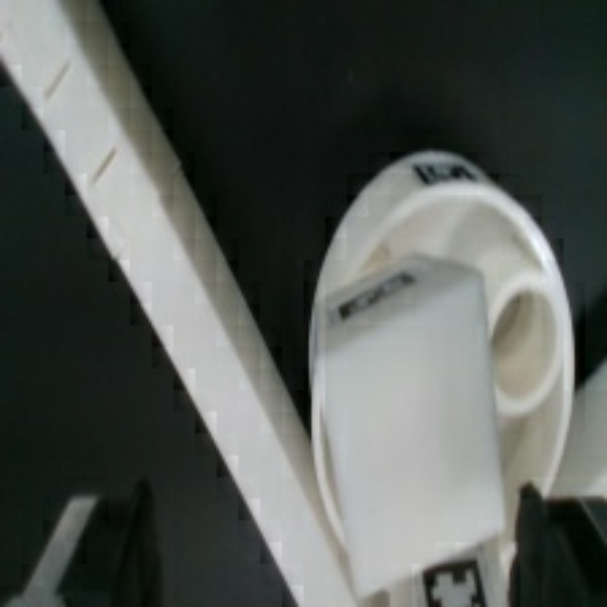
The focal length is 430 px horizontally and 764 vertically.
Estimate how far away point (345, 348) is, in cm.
8.6
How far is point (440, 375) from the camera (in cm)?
8.8
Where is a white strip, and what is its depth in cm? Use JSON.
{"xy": [63, 58], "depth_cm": 13.4}
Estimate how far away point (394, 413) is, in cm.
8.9
